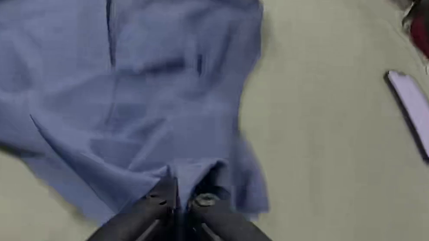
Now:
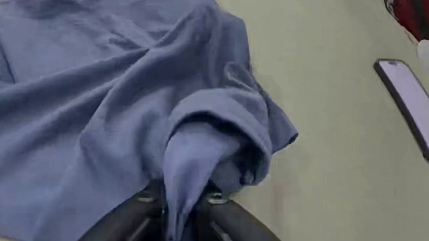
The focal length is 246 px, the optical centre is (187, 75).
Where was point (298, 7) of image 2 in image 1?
[321, 21]
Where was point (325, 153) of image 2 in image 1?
[331, 140]
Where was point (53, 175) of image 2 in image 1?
[103, 121]
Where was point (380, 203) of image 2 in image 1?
[377, 190]
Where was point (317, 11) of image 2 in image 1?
[337, 26]
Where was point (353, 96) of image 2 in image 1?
[361, 99]
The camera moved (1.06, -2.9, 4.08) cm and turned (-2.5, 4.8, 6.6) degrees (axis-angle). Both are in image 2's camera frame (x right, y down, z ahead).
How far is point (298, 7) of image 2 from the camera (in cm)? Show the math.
Match in image 1: (321, 21)
Lens distortion: too large to triangulate
Depth by eye ≈ 36.5 cm
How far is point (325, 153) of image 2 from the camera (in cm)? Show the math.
Match in image 1: (331, 140)
Lens distortion: too large to triangulate
Depth by eye ≈ 18.4 cm
